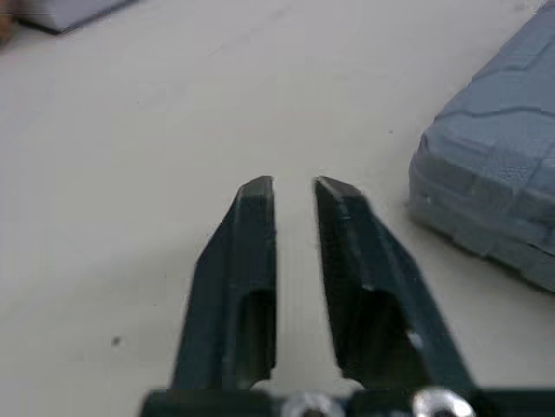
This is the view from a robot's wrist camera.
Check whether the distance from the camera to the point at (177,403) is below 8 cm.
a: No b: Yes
b
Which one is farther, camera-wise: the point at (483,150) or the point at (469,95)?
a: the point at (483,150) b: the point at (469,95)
b
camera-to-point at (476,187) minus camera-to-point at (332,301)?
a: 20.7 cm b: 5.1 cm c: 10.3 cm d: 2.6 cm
b
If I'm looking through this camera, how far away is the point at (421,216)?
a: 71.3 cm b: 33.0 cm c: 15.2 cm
c
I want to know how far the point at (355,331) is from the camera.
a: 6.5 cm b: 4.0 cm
a
